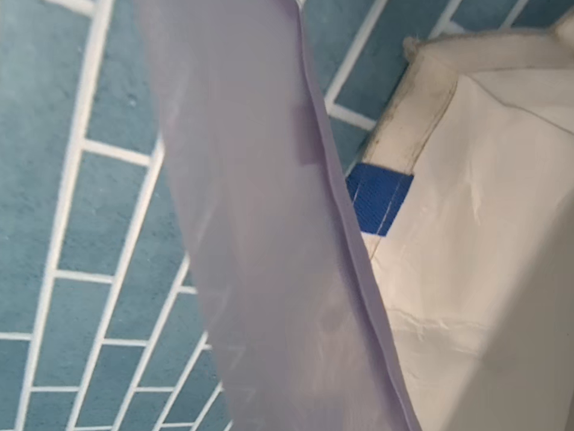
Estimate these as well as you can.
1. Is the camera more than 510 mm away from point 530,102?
No
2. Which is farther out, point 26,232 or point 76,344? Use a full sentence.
Of point 26,232 and point 76,344, the one farther from the camera is point 76,344.
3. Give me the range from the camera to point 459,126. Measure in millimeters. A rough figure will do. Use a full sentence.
The camera is separated from point 459,126 by 228 mm.
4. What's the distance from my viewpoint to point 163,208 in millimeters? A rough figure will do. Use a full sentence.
The estimated depth of point 163,208 from the camera is 243 mm.
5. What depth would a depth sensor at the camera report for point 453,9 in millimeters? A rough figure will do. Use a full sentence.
The z-distance from the camera to point 453,9 is 225 mm.
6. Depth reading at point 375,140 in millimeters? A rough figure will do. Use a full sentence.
From the lens, point 375,140 is about 225 mm away.
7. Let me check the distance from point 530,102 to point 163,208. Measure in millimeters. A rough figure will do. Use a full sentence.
The estimated distance from point 163,208 to point 530,102 is 212 mm.
